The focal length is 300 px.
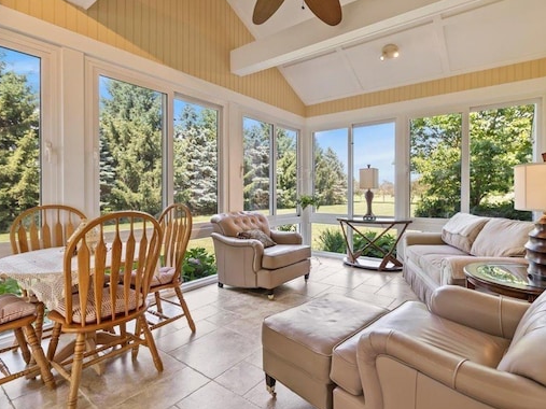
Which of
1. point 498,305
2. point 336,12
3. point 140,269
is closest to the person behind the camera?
point 498,305

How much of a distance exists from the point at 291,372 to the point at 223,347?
0.94 meters

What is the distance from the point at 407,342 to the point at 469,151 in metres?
3.92

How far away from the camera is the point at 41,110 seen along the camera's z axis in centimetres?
265

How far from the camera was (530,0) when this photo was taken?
3.01m

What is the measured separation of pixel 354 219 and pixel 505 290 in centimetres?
292

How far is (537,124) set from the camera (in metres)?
3.58

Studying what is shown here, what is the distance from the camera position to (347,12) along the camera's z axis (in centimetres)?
317

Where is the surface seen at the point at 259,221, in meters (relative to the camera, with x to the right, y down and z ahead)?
(-0.18, 0.22, 4.19)

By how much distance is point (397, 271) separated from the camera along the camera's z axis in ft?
14.0

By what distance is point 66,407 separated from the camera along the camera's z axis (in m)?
1.80

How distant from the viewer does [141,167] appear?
11.0 feet

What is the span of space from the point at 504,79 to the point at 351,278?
3301 millimetres

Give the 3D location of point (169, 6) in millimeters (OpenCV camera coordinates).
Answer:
(-1172, -2264, 3480)

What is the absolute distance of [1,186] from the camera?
8.19 ft

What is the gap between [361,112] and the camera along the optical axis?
16.1 feet

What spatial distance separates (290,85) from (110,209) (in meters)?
3.65

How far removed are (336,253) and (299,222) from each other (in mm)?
868

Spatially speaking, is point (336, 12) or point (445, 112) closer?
point (336, 12)

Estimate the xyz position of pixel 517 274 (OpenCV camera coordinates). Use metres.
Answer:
(1.65, 0.47, 1.94)

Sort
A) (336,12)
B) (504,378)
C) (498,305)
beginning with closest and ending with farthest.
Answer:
(504,378)
(498,305)
(336,12)

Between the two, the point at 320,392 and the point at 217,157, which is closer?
the point at 320,392

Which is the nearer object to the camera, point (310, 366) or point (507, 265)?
point (310, 366)
